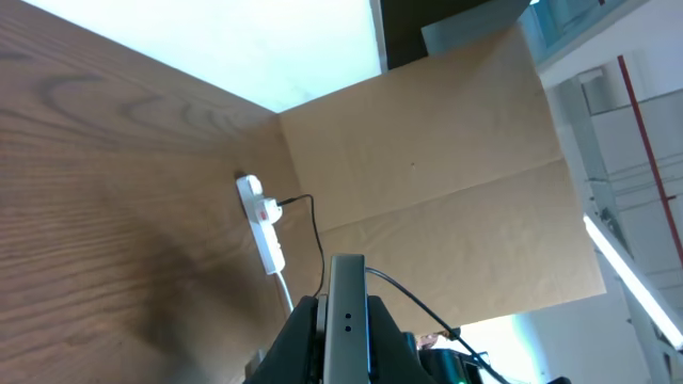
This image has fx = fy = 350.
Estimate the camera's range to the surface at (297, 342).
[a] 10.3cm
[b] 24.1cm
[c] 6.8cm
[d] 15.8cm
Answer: [c]
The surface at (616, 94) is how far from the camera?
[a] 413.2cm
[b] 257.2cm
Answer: [b]
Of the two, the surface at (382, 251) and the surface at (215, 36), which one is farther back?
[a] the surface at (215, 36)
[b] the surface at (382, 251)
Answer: [b]
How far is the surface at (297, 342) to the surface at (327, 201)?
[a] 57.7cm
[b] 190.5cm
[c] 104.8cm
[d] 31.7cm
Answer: [c]
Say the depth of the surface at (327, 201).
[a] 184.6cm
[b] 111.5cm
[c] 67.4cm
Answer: [b]
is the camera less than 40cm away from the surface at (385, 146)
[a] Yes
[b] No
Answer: [b]
